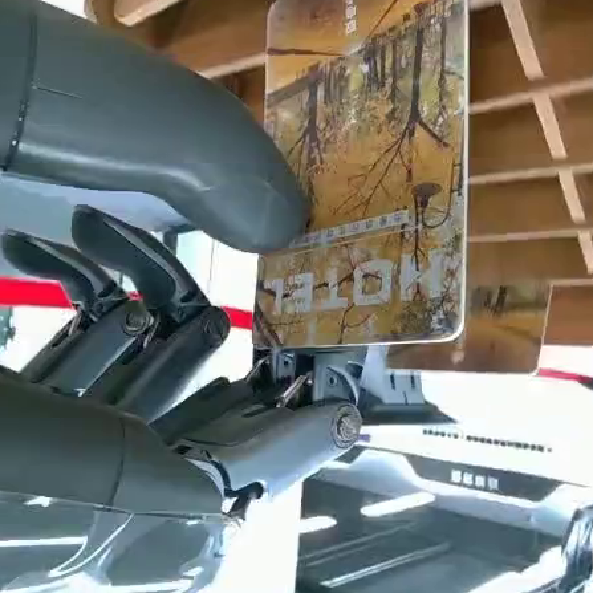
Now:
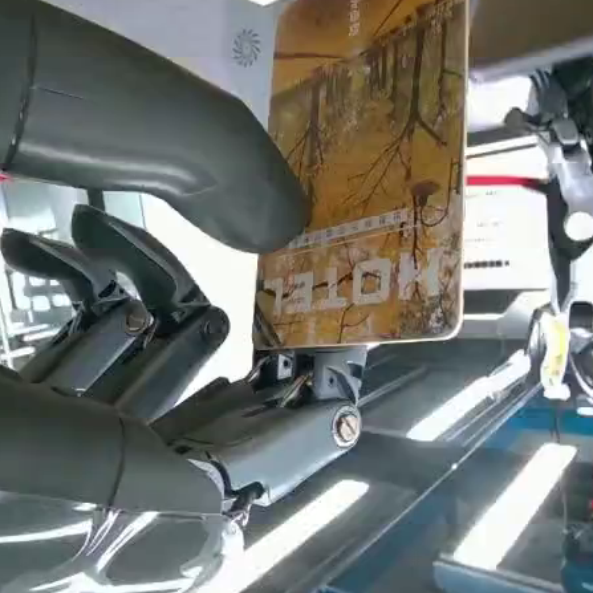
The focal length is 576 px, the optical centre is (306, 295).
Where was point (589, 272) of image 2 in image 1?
out of view
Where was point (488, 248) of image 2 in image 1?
[532, 430]
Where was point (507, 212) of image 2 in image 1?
[555, 398]
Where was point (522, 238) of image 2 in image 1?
[568, 427]
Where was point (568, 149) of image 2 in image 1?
out of view
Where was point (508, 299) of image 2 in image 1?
[547, 488]
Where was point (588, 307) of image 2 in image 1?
out of view
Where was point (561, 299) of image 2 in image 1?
out of view
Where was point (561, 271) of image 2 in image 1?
out of view
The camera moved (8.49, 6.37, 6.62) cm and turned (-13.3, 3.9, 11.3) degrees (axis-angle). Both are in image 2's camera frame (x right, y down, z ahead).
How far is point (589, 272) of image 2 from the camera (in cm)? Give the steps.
Same point in image 1: out of view, so can't triangulate
Estimated depth ≈ 172.5 cm
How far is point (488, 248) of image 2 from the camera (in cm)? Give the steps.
Same point in image 1: (532, 430)
Lens distortion: small
Corrected for the turn = (532, 430) rotated by (13.3, -3.9, -11.3) degrees = (493, 252)
Disparity in x = 493 - 488 = 5 px, too small to triangulate
Estimated depth ≈ 765.0 cm
